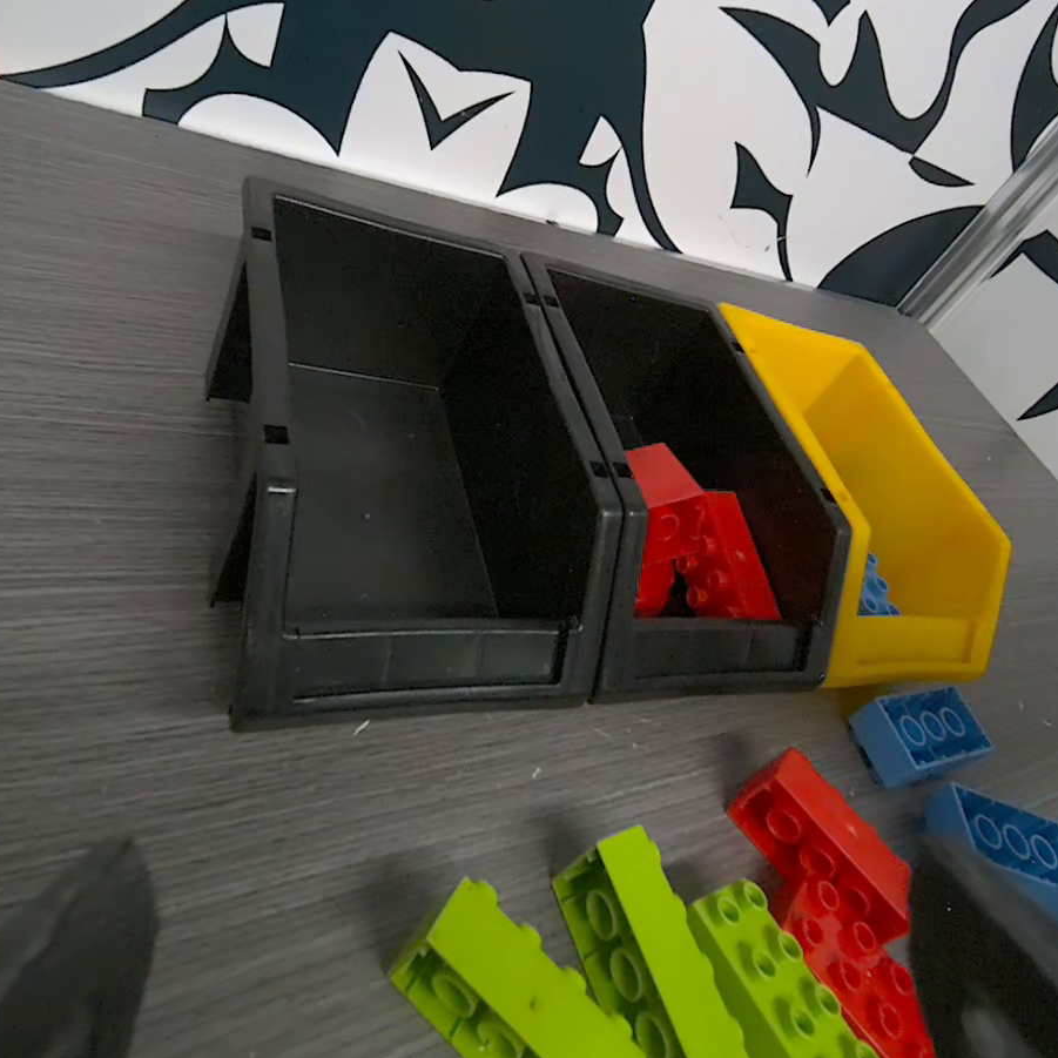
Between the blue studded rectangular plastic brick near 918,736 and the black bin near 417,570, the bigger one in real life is the black bin.
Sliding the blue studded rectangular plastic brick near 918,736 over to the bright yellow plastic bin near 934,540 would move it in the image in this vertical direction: up.
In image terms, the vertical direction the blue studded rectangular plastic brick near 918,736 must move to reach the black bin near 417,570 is up.
